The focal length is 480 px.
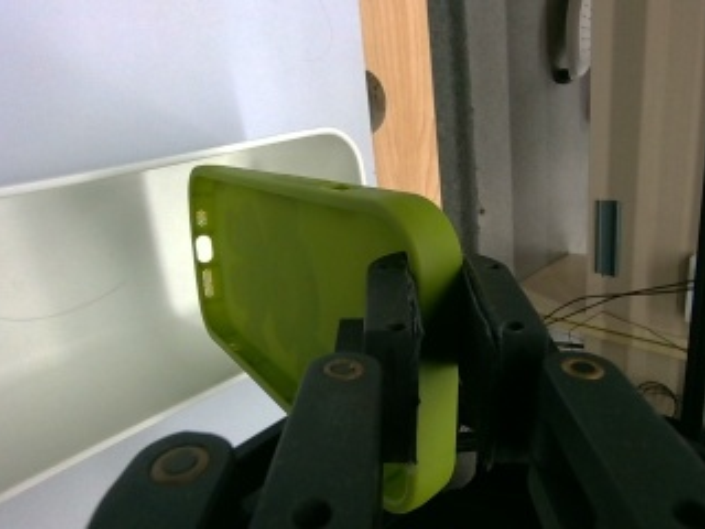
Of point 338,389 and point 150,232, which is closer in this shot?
point 338,389

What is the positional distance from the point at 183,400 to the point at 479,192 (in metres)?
1.36

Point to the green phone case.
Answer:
(311,298)

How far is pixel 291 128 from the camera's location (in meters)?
0.31

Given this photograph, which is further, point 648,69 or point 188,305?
point 648,69

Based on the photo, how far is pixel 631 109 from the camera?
1142 mm

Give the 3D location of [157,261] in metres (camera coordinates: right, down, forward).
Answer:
(-0.106, -0.002, 0.273)

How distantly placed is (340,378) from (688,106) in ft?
4.30

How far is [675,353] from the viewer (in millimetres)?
1197

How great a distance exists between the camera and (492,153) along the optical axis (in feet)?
4.99

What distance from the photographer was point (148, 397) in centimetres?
27.8

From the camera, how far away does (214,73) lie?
0.28m

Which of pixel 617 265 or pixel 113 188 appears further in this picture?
pixel 617 265

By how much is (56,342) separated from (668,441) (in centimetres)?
26.7

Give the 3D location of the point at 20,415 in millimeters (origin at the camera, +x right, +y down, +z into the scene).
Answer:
(-157, 72, 241)

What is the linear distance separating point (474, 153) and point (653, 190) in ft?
1.69

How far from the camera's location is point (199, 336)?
294mm

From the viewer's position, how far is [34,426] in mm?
245
